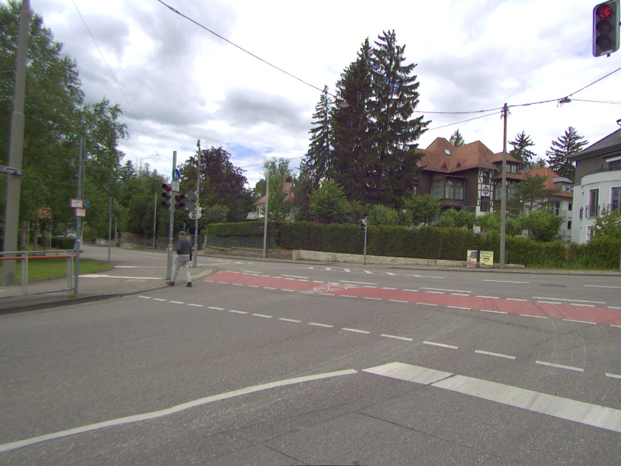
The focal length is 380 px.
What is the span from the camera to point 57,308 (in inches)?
320

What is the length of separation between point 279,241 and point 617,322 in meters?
29.5

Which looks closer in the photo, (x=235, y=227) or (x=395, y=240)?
(x=395, y=240)

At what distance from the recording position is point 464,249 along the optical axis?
2589 cm

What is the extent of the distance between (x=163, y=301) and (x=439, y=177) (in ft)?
158

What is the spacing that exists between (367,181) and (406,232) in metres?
14.0

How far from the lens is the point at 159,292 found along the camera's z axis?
403 inches

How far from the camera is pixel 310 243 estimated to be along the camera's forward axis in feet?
108

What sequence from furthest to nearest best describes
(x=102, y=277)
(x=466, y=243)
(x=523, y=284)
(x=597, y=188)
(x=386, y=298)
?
(x=597, y=188), (x=466, y=243), (x=102, y=277), (x=523, y=284), (x=386, y=298)

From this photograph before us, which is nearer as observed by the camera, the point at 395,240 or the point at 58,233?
the point at 395,240

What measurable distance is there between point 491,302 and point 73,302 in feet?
30.7

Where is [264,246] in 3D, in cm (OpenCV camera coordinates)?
(-413, 123, 3511)

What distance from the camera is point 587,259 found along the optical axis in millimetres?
22914

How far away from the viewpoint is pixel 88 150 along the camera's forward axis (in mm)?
20052

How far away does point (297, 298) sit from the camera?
882 centimetres

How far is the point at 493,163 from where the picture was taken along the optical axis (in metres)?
50.4

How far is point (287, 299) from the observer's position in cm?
896

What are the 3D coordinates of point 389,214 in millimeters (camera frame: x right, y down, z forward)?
(7162, -1599, 34395)

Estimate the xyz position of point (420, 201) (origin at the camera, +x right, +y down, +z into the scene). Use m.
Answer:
(10.56, -2.86, 36.19)

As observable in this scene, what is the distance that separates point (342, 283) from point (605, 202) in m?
30.5

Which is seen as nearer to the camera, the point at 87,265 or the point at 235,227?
the point at 87,265

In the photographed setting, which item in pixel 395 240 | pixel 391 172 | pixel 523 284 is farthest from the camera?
pixel 391 172

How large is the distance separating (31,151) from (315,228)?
19.9 meters
